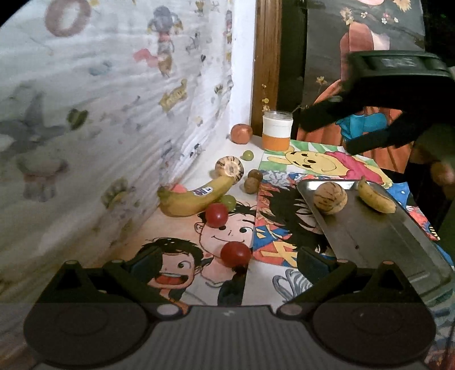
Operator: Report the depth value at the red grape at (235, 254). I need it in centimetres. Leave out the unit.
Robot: 21.2
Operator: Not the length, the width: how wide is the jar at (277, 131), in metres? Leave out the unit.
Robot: 0.079
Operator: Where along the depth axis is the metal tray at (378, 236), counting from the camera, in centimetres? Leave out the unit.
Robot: 26.4
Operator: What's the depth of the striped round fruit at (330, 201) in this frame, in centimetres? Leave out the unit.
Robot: 29.1
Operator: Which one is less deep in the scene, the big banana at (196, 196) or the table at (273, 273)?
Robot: table
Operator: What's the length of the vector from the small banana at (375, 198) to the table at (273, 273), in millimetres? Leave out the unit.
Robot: 259
